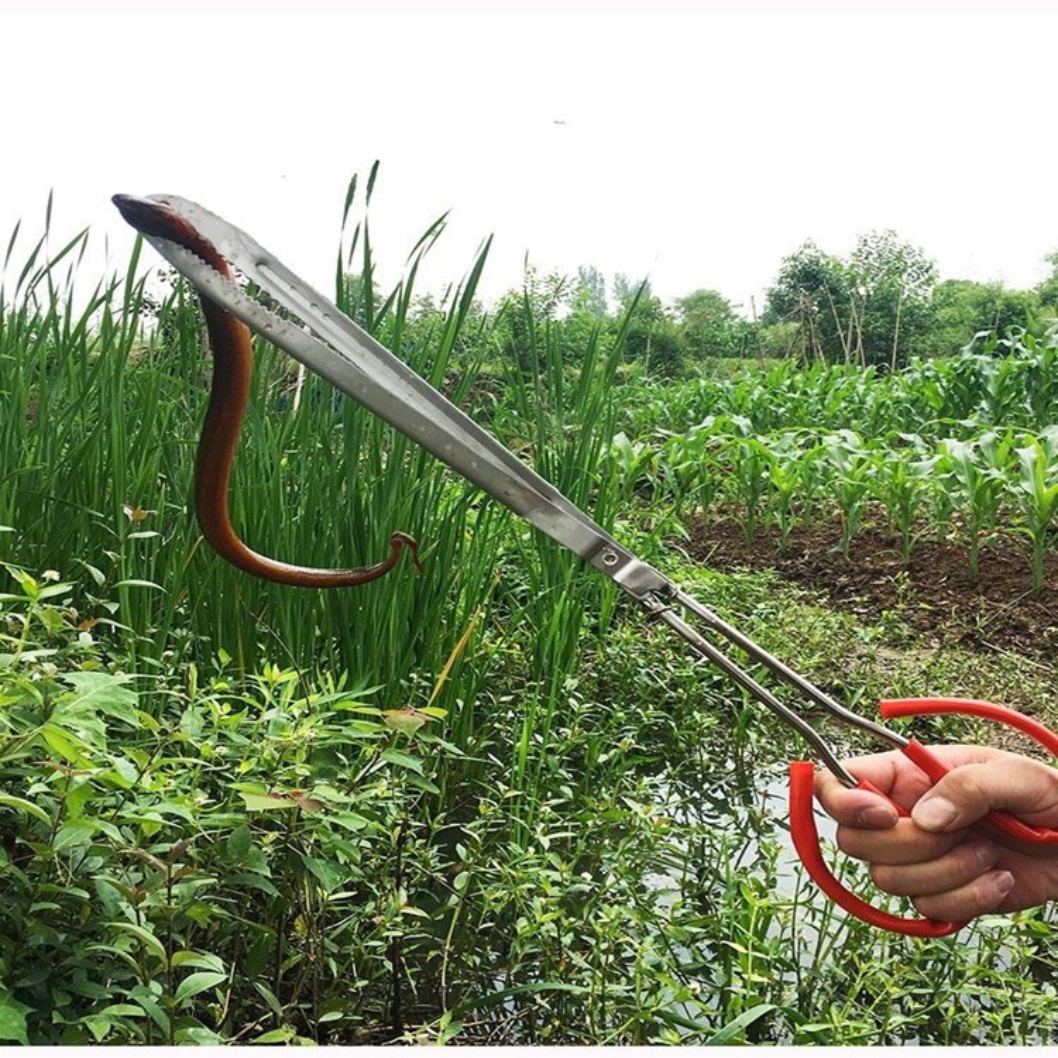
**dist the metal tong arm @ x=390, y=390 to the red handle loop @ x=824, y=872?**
about 34.3 centimetres

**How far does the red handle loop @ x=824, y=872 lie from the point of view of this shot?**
about 83.2 centimetres

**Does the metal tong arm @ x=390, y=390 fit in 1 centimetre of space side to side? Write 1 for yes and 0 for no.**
0

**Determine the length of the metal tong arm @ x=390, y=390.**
about 29.9 centimetres

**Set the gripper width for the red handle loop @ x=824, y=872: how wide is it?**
about 6.0 centimetres

